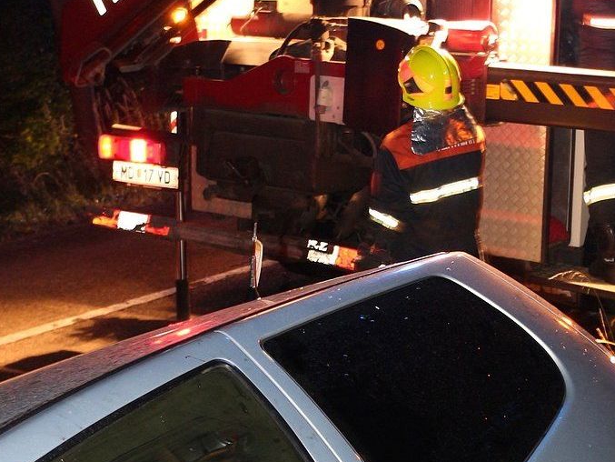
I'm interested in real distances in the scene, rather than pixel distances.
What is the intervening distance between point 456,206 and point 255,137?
168 centimetres

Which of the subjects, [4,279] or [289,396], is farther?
[4,279]

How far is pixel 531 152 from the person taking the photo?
6.30 metres

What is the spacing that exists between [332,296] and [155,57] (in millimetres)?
5024

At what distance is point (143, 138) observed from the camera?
22.0 ft

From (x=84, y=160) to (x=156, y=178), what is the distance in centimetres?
594

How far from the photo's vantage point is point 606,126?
5.17m

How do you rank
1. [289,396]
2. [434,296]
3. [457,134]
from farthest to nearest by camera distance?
[457,134] → [434,296] → [289,396]

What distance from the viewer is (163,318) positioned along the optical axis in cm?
747

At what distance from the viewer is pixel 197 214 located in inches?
362

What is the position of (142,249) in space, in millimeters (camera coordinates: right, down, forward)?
(-1274, 145, 9403)

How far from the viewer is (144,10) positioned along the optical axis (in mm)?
6840

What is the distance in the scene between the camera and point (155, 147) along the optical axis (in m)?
6.67

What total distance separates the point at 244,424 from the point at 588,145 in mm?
4775

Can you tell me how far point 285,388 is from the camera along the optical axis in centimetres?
211

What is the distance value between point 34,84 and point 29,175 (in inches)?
36.6

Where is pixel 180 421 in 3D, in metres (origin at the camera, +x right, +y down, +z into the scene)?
(-0.21, 0.32, 2.02)

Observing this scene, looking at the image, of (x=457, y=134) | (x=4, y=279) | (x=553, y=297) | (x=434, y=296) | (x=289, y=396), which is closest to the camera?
(x=289, y=396)

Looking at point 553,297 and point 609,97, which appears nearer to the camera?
point 609,97

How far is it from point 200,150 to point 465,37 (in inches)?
63.3

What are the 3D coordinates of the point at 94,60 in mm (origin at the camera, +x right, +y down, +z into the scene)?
(-1220, -981, 7048)

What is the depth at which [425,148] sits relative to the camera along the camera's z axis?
16.5 ft

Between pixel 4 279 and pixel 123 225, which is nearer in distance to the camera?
pixel 123 225
